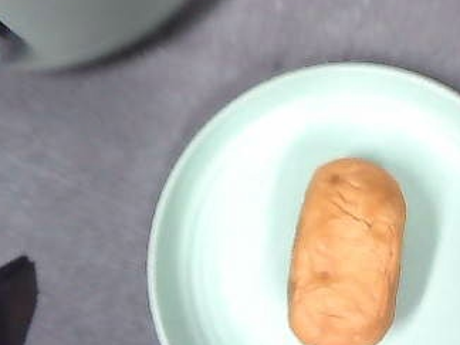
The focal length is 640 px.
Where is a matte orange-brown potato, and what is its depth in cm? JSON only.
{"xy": [347, 257], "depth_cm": 28.7}
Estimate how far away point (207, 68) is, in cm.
39.3
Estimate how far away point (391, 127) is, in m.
0.349
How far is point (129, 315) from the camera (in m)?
0.355
